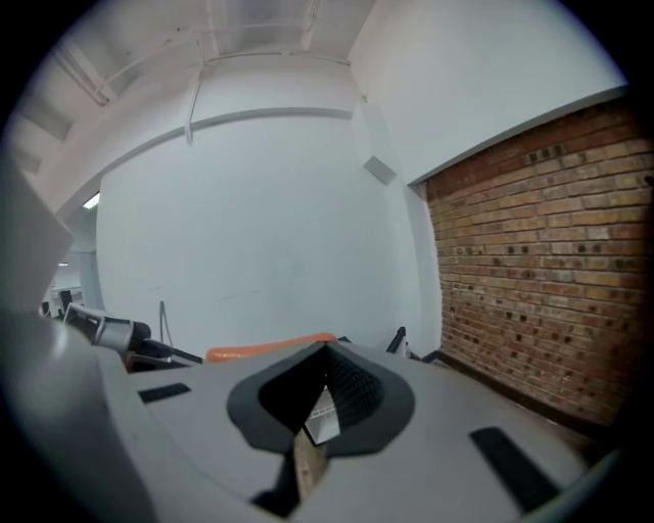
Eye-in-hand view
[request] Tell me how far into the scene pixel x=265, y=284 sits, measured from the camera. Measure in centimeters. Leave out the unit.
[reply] 85.3
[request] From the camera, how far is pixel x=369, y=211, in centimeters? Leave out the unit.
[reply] 102.6
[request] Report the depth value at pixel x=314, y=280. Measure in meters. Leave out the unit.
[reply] 0.928
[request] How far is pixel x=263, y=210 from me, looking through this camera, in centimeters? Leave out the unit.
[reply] 84.6
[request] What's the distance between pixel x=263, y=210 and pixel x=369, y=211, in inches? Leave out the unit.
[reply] 27.4
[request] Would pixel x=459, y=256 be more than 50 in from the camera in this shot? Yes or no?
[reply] No
